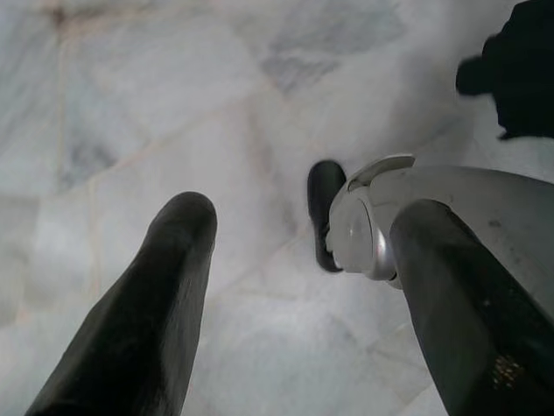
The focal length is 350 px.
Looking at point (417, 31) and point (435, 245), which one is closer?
point (435, 245)

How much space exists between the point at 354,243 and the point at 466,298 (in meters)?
0.20

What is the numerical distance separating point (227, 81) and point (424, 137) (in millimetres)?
335

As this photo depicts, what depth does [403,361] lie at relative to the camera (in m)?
0.61

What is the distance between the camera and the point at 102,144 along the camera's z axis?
0.58m

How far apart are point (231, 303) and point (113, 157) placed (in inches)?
12.27

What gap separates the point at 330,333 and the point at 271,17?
0.53 m

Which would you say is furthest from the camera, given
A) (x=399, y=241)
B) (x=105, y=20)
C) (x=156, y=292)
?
(x=105, y=20)

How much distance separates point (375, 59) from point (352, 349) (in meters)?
0.49

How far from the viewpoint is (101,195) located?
1.912ft

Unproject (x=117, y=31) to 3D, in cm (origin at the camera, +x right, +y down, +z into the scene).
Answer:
(-25.6, -28.3, 56.5)

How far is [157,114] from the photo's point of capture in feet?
1.88

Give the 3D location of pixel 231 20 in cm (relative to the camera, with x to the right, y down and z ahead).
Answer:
(-7.2, -30.1, 56.4)

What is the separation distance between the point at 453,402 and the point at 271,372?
23.21 inches

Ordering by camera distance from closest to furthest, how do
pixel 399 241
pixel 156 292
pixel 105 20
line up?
pixel 156 292 < pixel 399 241 < pixel 105 20

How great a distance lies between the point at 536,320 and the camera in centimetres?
6.0

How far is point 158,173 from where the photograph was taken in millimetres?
581

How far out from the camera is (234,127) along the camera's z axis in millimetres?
578

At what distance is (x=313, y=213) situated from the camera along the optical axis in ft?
1.83

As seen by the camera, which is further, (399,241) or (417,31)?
(417,31)

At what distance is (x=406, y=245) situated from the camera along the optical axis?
95 mm

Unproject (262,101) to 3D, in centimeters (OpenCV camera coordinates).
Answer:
(-2.3, -17.4, 57.6)

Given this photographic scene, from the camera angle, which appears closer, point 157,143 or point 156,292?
point 156,292
